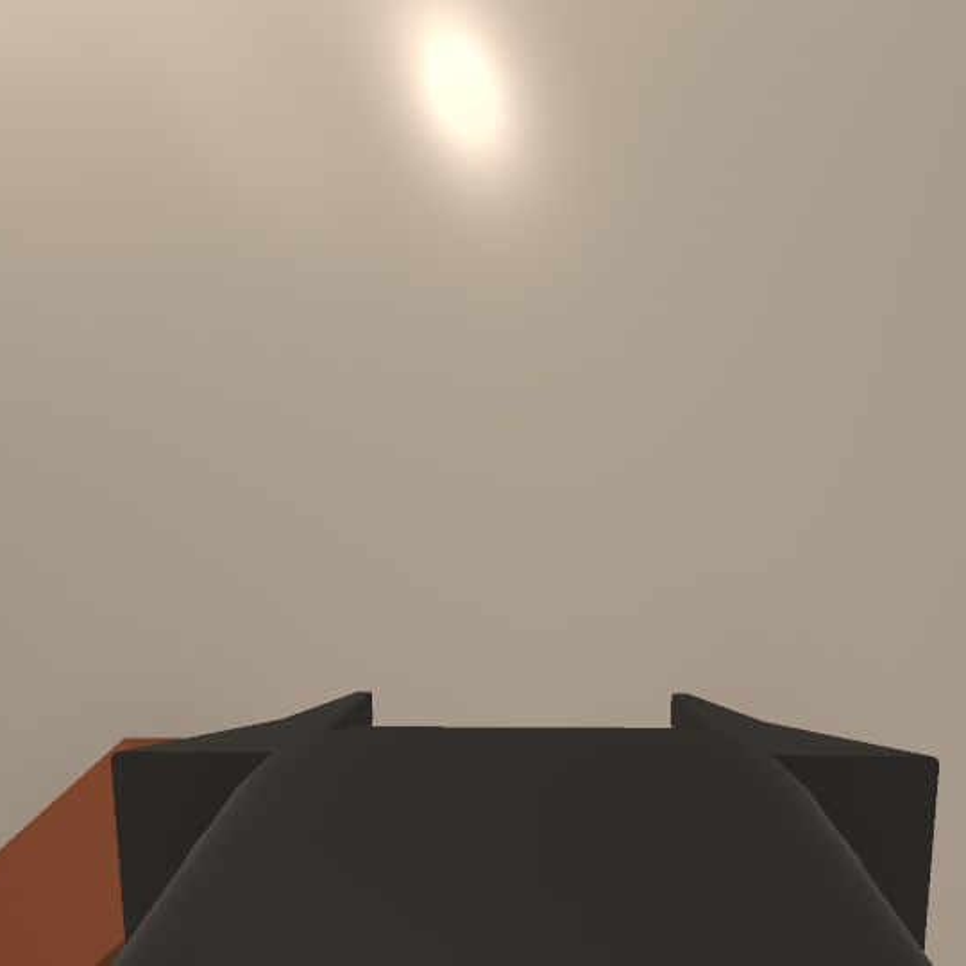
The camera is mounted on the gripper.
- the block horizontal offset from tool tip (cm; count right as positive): -10.9
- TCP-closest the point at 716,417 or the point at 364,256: point at 716,417
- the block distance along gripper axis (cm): 0.9
